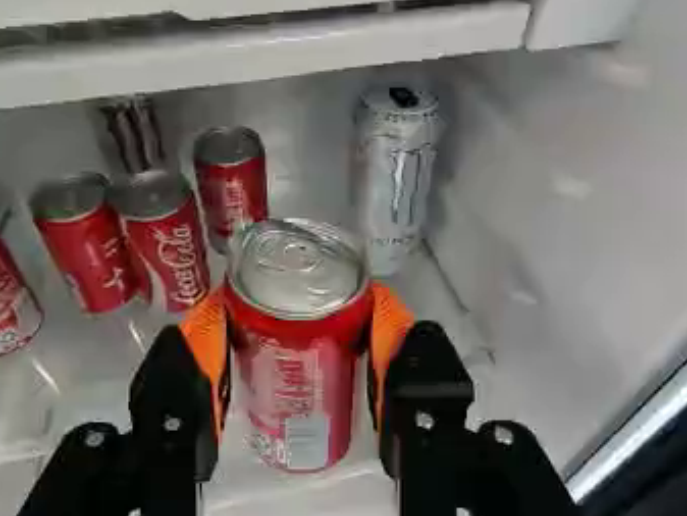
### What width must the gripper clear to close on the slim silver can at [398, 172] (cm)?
Approximately 4.9 centimetres.

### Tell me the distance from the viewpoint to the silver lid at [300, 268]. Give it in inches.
Approximately 6.9 inches.

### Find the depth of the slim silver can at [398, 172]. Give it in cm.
Approximately 33.9 centimetres.

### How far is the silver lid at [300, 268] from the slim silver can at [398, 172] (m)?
Approximately 0.186 metres.

